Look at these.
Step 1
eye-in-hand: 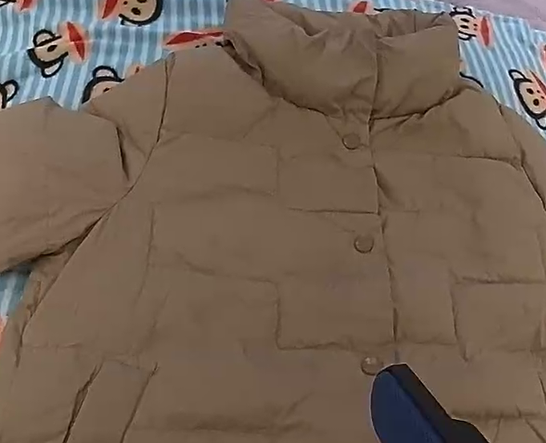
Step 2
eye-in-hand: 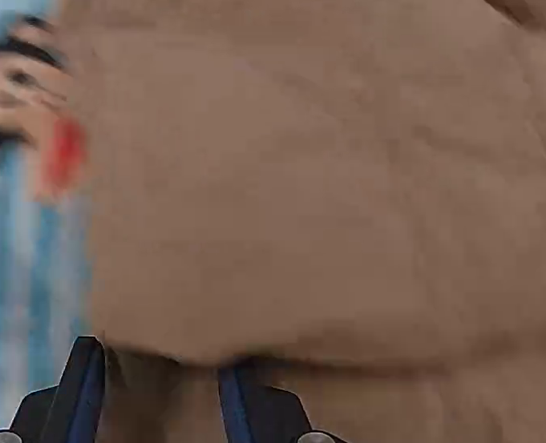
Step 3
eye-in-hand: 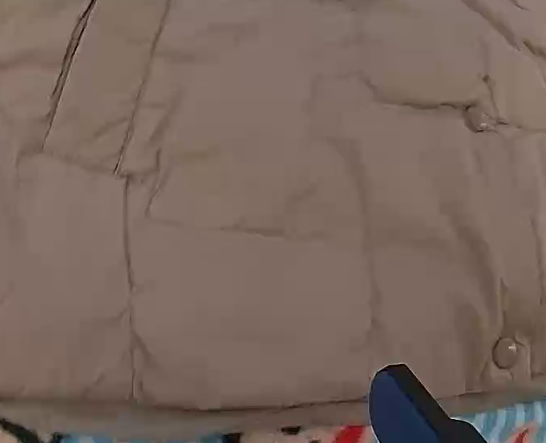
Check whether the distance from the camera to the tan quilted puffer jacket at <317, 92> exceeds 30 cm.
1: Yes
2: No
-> 2
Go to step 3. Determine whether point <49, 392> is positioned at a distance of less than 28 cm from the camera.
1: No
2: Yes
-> 2
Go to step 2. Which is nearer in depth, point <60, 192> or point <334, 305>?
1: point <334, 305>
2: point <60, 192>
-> 1
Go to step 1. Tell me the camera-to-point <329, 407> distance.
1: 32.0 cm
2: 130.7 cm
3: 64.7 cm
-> 1
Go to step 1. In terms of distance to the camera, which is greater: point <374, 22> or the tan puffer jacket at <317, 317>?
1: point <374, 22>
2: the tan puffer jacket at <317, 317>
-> 1
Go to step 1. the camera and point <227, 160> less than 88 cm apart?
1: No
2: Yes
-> 2
